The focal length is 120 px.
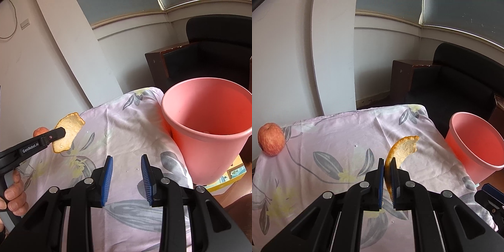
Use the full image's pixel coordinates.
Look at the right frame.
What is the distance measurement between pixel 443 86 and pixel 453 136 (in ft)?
2.989

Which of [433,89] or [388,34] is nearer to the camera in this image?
[433,89]

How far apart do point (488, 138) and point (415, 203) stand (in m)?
0.429

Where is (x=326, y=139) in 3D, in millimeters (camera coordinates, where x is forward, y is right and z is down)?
(269, -125, 30)

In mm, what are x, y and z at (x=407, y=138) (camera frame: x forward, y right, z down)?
(128, 32, 14)

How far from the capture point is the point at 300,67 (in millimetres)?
607

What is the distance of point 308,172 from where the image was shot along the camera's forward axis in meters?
0.199

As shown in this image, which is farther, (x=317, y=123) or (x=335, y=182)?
(x=317, y=123)

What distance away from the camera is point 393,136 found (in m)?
0.278

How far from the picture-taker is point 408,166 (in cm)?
22.3

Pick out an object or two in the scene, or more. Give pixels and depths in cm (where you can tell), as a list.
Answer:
- floral tablecloth [334,147]: 25.1 cm
- brown cabinet [401,77]: 78.1 cm
- black armchair [462,87]: 81.0 cm
- pink bucket [477,149]: 32.6 cm
- red apple [271,142]

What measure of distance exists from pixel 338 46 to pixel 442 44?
3.254 feet

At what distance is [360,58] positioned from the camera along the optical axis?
3.214 ft

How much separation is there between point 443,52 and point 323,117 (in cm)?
120.0

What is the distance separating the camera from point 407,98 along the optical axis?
2.605 feet

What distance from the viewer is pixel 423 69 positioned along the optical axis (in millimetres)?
758

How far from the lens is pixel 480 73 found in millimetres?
673

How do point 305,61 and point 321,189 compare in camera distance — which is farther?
point 305,61
